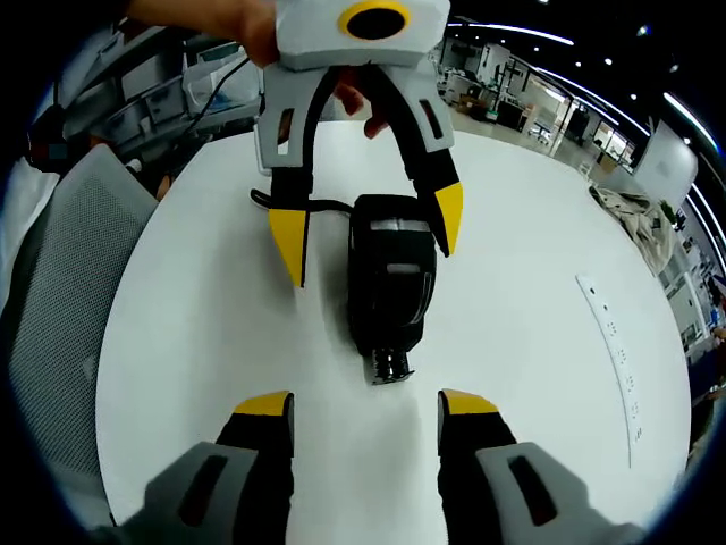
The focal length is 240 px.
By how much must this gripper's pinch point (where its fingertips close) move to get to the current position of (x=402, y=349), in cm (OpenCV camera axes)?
(1.8, -1.8, 2.4)

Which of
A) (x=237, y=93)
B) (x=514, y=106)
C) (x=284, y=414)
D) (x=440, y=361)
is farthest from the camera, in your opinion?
(x=514, y=106)

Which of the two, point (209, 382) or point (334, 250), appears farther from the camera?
point (334, 250)

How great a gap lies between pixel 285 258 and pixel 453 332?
136 mm

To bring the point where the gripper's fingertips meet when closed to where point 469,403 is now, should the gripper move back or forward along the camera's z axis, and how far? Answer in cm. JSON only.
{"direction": "back", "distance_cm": 4.1}

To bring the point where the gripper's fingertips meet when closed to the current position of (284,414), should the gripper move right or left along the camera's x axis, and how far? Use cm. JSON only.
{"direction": "left", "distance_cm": 3.7}

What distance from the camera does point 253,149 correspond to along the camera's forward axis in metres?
0.343

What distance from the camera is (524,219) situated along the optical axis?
0.287 metres

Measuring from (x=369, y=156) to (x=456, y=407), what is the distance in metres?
0.353

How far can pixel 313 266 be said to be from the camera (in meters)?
0.205

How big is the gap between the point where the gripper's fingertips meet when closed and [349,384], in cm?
3.2

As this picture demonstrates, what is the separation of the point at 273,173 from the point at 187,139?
2.004 m

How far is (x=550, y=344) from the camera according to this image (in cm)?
17.7

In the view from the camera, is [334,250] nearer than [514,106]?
Yes

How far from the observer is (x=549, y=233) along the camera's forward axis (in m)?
0.279

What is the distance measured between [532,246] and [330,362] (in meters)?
0.274

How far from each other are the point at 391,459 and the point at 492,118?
4962 millimetres

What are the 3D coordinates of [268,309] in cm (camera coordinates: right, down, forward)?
(-7.8, 2.2, 17.7)

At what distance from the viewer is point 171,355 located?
0.466 feet

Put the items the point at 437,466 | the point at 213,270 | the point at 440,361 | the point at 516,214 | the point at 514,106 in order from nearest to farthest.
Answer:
the point at 437,466
the point at 440,361
the point at 213,270
the point at 516,214
the point at 514,106

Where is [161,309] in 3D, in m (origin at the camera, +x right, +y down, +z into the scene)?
(-0.193, 0.026, 0.163)

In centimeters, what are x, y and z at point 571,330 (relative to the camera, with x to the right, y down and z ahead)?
(22.1, 5.4, 18.7)

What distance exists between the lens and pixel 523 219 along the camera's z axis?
28.5 cm

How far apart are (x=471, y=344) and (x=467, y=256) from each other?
96 mm

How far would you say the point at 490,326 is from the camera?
18.5 cm

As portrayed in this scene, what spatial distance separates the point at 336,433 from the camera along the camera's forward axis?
13.1 cm

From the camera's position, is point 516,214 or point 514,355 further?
point 516,214
